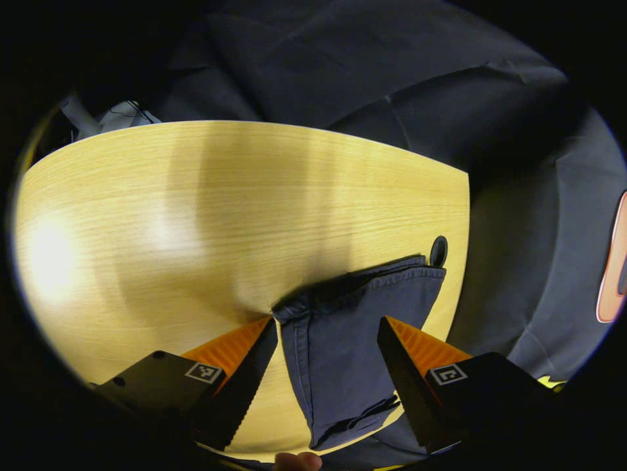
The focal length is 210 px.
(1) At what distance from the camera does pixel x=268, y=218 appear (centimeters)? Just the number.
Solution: 14.3
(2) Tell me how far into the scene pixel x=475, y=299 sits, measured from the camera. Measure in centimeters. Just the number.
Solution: 31.0
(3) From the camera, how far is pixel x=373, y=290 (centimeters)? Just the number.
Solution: 18.6
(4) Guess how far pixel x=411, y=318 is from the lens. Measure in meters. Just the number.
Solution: 0.227
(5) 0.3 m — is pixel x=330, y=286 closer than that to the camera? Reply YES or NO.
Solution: YES
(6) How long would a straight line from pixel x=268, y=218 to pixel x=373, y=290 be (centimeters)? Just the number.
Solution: 12.1
